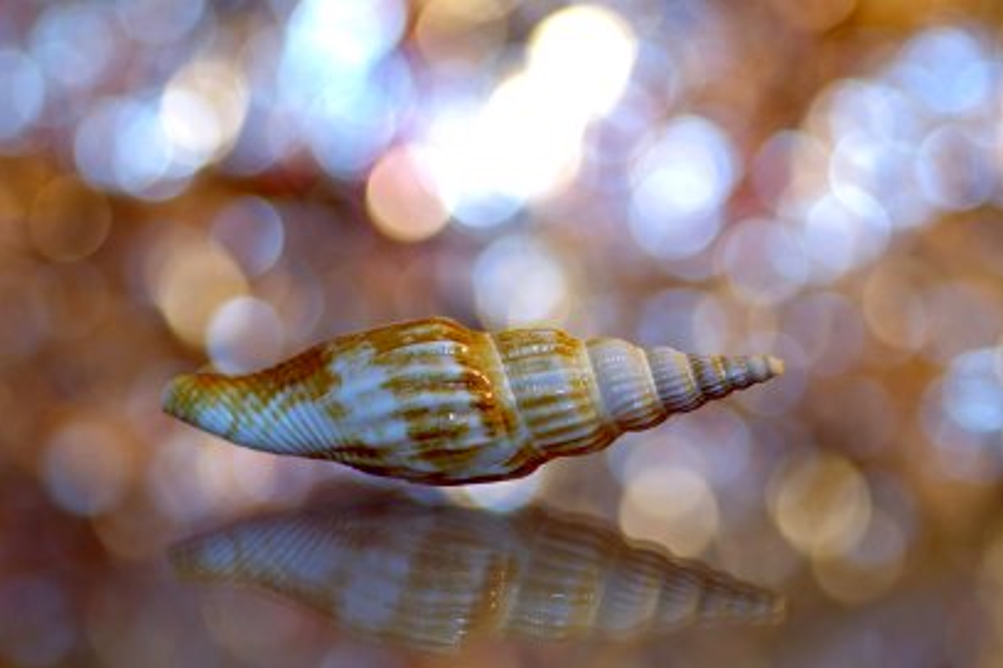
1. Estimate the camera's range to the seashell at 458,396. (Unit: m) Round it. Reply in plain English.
The seashell at 458,396 sits 0.08 m from the camera.
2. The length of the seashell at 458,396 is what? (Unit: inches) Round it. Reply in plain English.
The estimated length of the seashell at 458,396 is 1 in.
